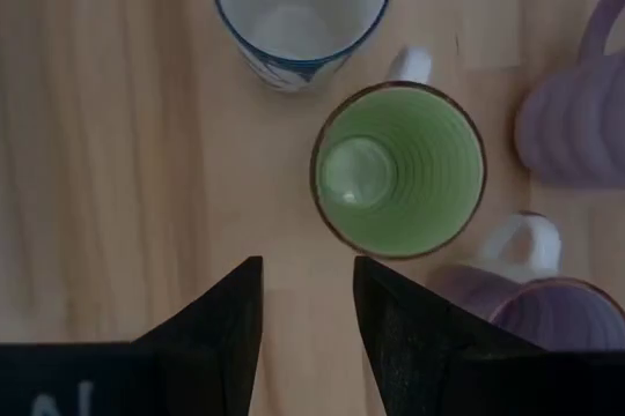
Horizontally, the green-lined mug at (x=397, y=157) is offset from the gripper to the right.
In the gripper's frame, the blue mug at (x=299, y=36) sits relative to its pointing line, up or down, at 3 inches up.
